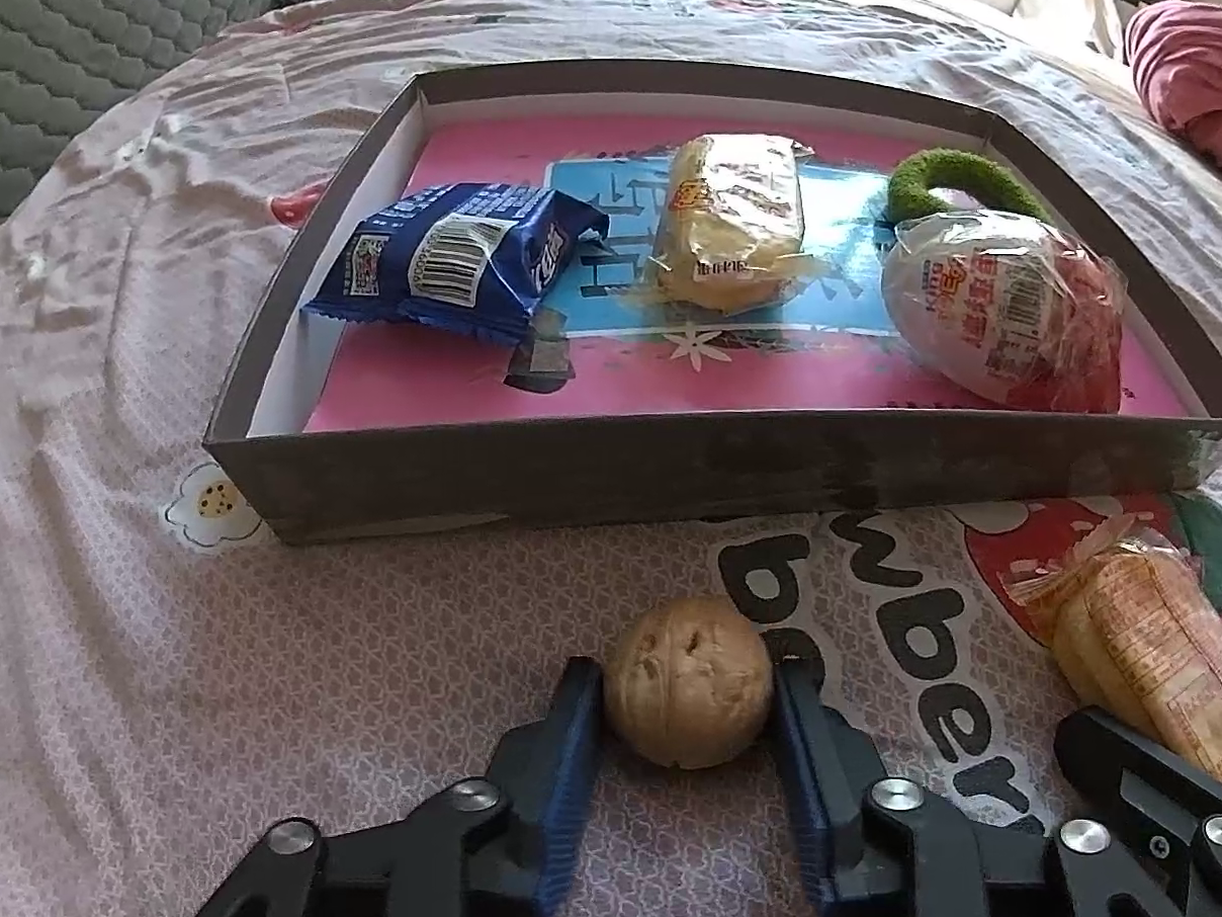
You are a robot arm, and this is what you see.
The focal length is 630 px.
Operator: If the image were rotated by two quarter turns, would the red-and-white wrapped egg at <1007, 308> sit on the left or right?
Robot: left
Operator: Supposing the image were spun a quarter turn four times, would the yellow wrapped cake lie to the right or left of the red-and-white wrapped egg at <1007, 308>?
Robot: left
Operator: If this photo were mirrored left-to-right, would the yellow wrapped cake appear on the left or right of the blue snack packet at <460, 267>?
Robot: left
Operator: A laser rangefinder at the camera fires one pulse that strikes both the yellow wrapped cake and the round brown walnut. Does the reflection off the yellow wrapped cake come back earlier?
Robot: no
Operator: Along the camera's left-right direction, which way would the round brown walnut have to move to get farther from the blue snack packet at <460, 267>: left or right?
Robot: right
